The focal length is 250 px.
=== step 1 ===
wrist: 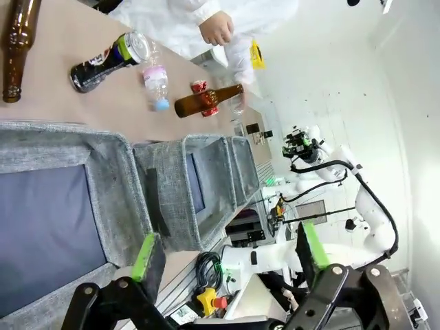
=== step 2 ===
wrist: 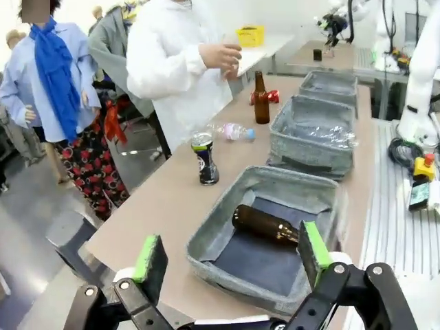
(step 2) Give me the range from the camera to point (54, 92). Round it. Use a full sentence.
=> The picture puts point (54, 92) at a depth of 1.0 m.
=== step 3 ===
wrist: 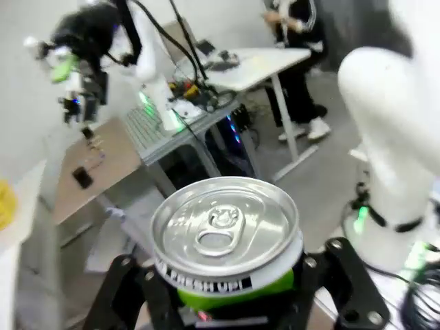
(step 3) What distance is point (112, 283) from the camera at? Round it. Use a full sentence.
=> The camera sees point (112, 283) at a depth of 0.1 m.
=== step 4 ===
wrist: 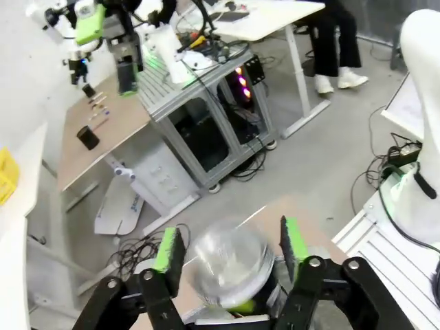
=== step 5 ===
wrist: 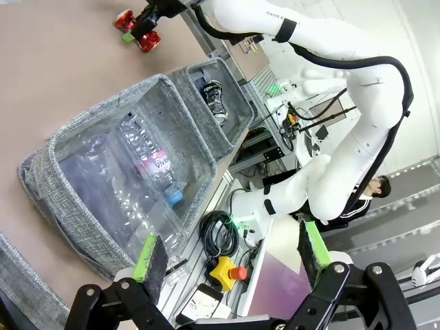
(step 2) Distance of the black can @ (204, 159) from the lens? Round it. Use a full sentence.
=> The z-distance from the camera to the black can @ (204, 159) is 0.6 m.
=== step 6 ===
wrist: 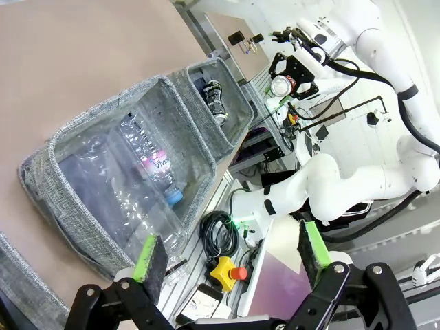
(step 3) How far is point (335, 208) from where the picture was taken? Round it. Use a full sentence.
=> From where the picture was taken, point (335, 208) is about 1.4 m away.
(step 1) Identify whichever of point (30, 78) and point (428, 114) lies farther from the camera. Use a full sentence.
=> Of point (30, 78) and point (428, 114), the one sitting further away is point (428, 114).
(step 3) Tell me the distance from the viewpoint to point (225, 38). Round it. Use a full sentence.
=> Point (225, 38) is at a depth of 2.6 m.
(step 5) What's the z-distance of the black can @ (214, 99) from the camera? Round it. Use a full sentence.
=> The range from the camera to the black can @ (214, 99) is 0.7 m.
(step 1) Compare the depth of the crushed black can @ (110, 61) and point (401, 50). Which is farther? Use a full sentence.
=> Given the crushed black can @ (110, 61) and point (401, 50), the farther one from the lens is point (401, 50).
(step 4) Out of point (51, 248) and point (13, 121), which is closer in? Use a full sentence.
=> Of point (51, 248) and point (13, 121), nearest the camera position is point (51, 248).
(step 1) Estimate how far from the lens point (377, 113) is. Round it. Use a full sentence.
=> From the lens, point (377, 113) is about 2.9 m away.
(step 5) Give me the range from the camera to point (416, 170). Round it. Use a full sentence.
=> Relative to the camera, point (416, 170) sits at a depth of 2.8 m.
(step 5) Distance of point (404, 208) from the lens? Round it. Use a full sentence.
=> The range from the camera to point (404, 208) is 2.6 m.
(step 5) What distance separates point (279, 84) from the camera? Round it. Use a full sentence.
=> Point (279, 84) is at a depth of 2.4 m.
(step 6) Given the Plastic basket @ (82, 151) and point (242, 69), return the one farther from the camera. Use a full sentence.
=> Seen from the camera, of the Plastic basket @ (82, 151) and point (242, 69) the further one is point (242, 69).
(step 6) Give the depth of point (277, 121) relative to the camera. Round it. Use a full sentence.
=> Point (277, 121) sits 1.8 m from the camera.
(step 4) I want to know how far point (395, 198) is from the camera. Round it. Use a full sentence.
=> The distance between the lens and point (395, 198) is 0.4 m.
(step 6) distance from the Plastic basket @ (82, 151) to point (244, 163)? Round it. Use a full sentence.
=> The Plastic basket @ (82, 151) and point (244, 163) are 1.7 m apart.
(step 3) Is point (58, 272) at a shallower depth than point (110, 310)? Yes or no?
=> no
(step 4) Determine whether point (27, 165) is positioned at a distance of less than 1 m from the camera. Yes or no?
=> no
